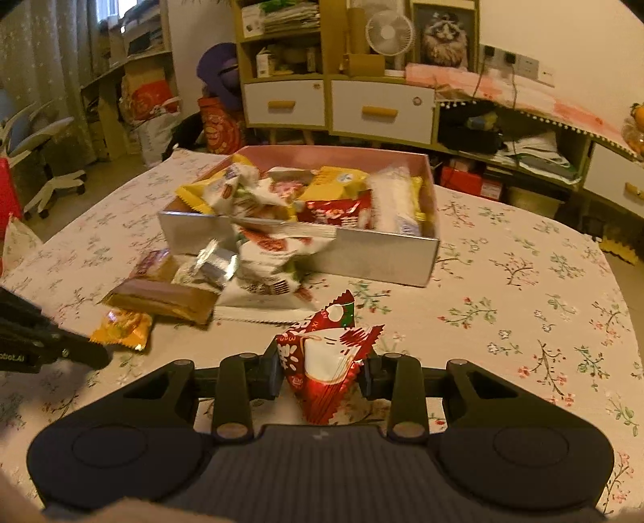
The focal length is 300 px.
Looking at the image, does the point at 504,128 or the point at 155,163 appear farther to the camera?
the point at 155,163

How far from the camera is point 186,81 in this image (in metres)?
1.464

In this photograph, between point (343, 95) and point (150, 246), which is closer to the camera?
point (150, 246)

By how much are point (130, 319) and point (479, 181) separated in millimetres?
1061

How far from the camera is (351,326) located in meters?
0.130

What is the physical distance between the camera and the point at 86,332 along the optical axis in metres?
0.210

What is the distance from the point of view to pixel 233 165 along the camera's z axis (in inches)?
9.96

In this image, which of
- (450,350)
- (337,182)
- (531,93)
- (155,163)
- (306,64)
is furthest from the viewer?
(155,163)

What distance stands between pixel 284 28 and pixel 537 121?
95.1cm

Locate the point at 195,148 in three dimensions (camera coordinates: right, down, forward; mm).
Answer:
(-762, -767, 1614)

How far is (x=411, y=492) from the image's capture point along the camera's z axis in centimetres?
3.8

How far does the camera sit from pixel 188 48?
4.261 ft

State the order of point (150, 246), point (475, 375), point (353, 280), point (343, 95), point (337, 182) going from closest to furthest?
point (475, 375) < point (353, 280) < point (337, 182) < point (150, 246) < point (343, 95)

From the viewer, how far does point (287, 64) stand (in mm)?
1037

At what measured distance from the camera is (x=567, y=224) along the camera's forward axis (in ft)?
2.825

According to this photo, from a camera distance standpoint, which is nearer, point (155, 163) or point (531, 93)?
point (531, 93)

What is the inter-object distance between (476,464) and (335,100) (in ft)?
3.692

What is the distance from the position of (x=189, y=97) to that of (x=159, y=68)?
1.148 feet

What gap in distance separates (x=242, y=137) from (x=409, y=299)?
4.603ft

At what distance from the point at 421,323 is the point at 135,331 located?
0.698 feet

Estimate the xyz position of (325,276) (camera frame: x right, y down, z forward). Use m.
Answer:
(0.005, 0.002, 0.248)

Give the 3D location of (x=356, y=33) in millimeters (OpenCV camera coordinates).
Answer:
(138, -893, 846)

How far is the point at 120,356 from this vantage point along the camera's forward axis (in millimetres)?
191
